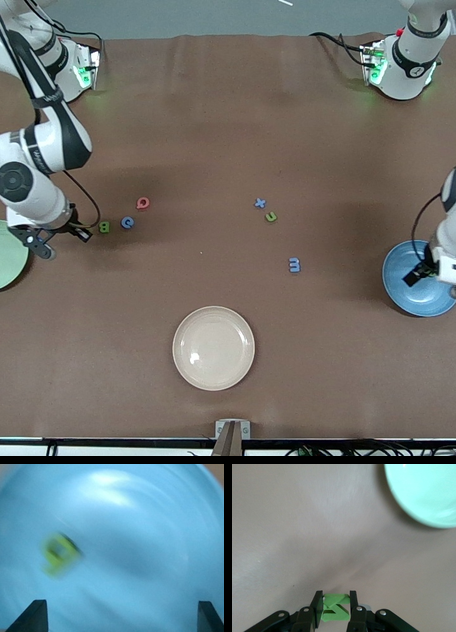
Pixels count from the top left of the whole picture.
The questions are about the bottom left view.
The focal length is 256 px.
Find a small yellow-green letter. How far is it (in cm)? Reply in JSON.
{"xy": [61, 553], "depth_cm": 20.4}
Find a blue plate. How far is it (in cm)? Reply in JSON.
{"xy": [124, 484], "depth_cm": 19.9}
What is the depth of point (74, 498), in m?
0.202
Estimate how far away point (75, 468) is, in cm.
19.6
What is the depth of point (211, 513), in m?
0.190
